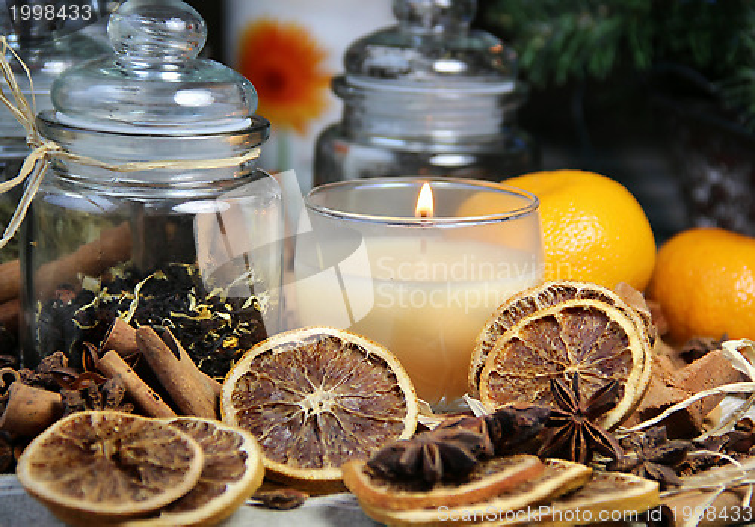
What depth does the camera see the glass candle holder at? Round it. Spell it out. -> Seventeen inches.
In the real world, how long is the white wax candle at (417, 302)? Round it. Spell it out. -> Three inches.
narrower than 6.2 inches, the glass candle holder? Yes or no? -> Yes.
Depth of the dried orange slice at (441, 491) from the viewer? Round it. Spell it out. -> Fifteen inches.
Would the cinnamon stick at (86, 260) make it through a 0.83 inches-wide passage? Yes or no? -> Yes.
